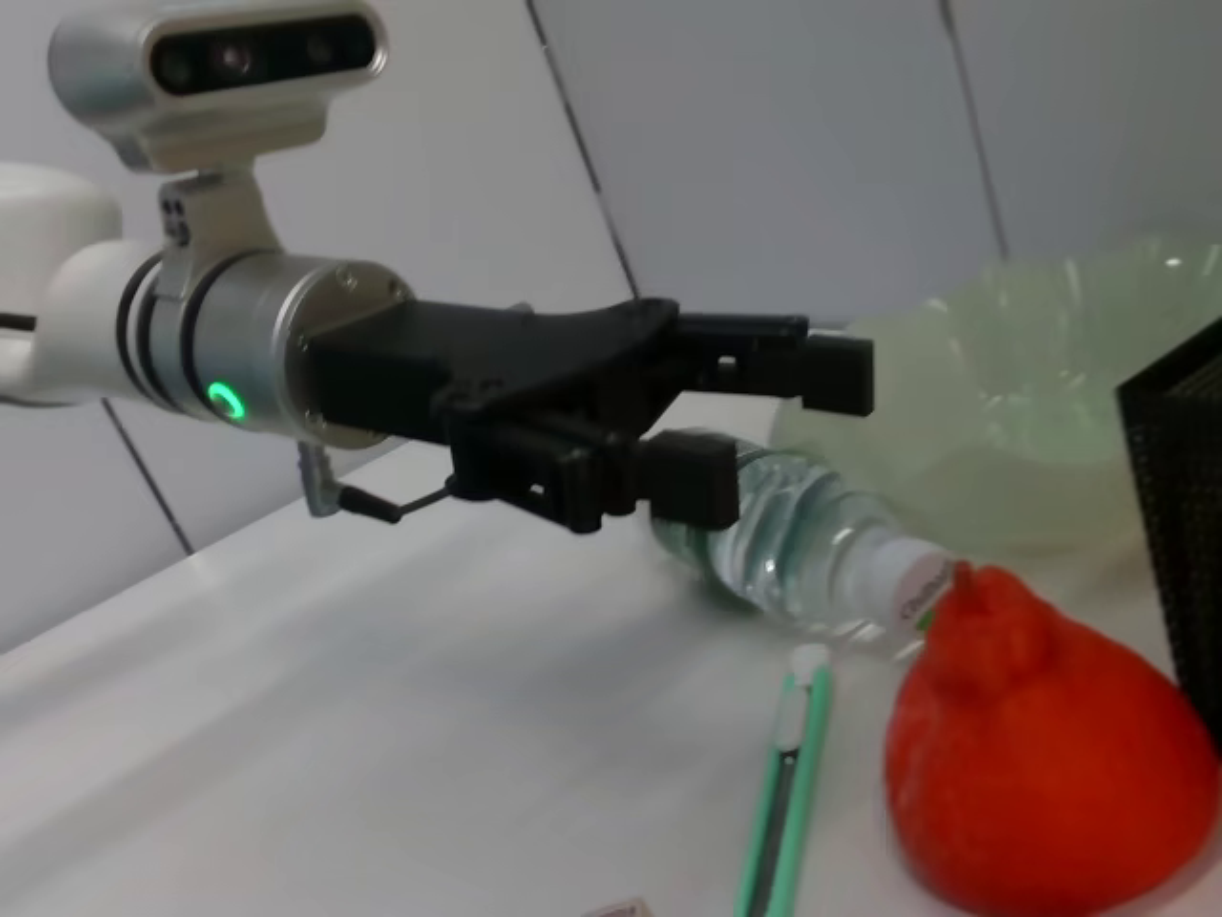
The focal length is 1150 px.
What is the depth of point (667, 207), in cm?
87.2
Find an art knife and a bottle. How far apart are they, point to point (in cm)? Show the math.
Art knife: pixel (787, 772), depth ≈ 36.8 cm
Bottle: pixel (812, 545), depth ≈ 41.7 cm
Gap across the image ≈ 7.0 cm
Depth gap = 41.7 − 36.8 = 4.9 cm
Straight-line distance = √(gap across the image² + depth gap²) = √(7.0² + 4.9²) = 8.5 cm
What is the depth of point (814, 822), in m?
0.35
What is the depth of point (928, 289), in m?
0.68
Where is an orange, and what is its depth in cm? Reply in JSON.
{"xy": [1043, 755], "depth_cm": 27.0}
